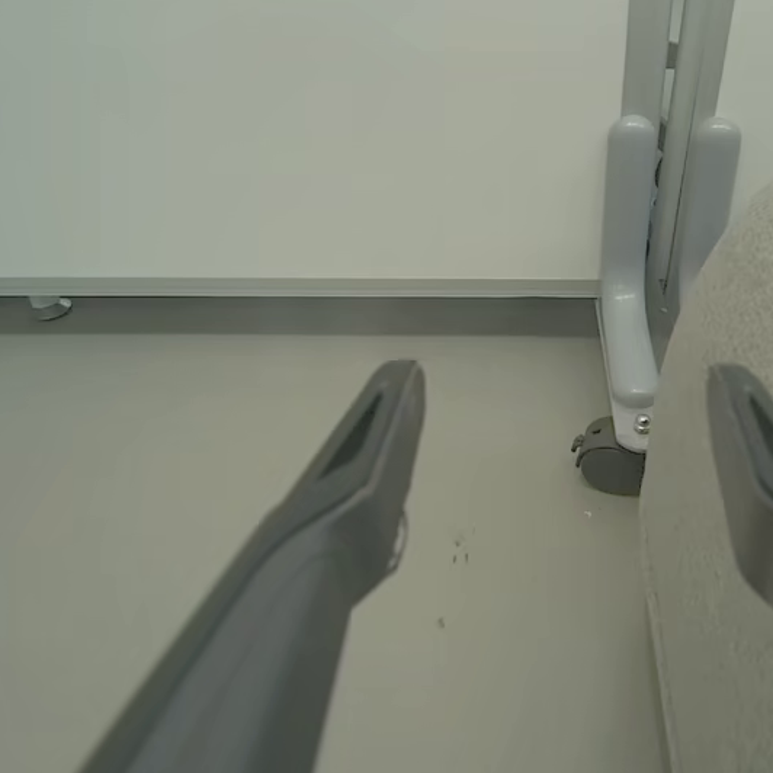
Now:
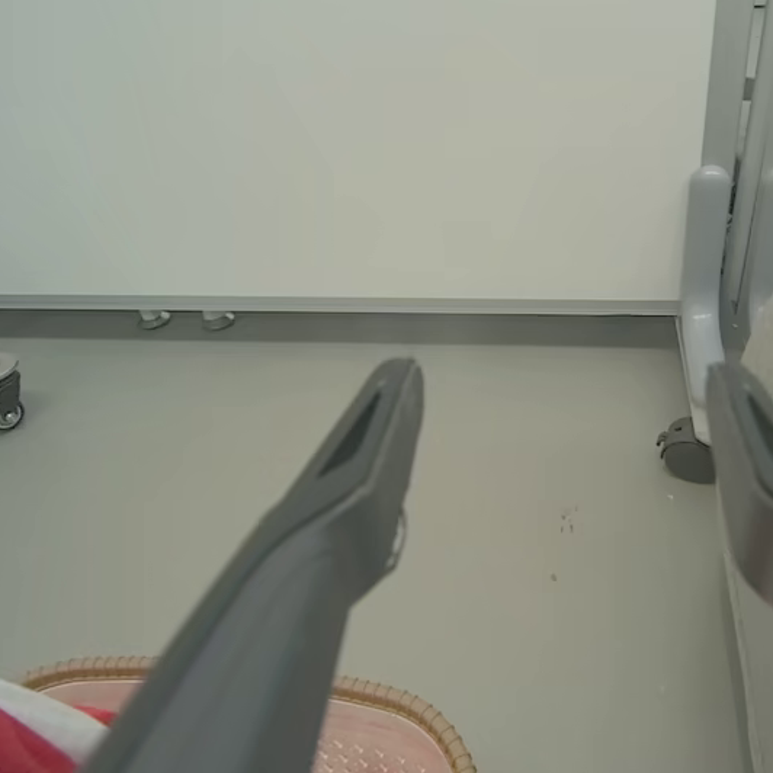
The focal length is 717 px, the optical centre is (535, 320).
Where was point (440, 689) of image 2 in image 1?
out of view
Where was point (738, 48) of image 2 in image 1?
out of view
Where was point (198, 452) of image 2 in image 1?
[4, 472]
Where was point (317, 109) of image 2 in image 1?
[145, 39]
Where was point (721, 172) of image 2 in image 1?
[645, 126]
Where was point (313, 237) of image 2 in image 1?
[153, 204]
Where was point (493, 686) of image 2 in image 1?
out of view
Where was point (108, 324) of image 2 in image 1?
out of view
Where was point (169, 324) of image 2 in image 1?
out of view
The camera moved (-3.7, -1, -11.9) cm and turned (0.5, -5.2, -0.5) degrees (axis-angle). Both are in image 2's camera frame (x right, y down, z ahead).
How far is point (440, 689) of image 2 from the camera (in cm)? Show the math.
Match in image 1: out of view, so can't triangulate
Depth by eye ≈ 52.1 cm
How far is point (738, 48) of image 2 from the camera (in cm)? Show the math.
Match in image 1: out of view, so can't triangulate
Depth by eye ≈ 62.6 cm
